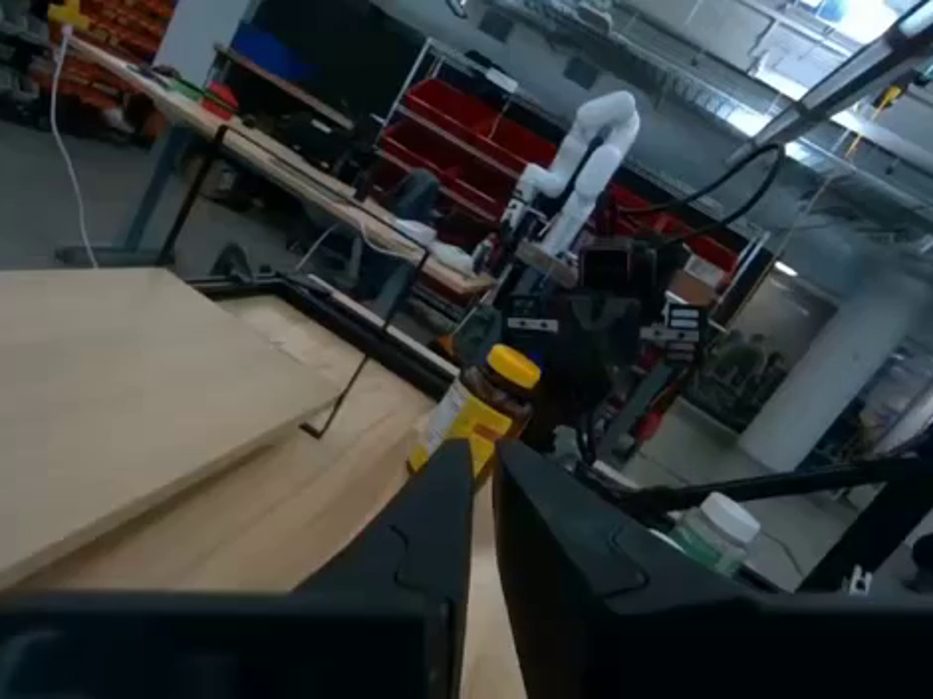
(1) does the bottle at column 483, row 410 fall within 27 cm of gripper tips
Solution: No
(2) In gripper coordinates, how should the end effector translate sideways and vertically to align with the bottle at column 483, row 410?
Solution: Right 3.1 cm; down 16.7 cm
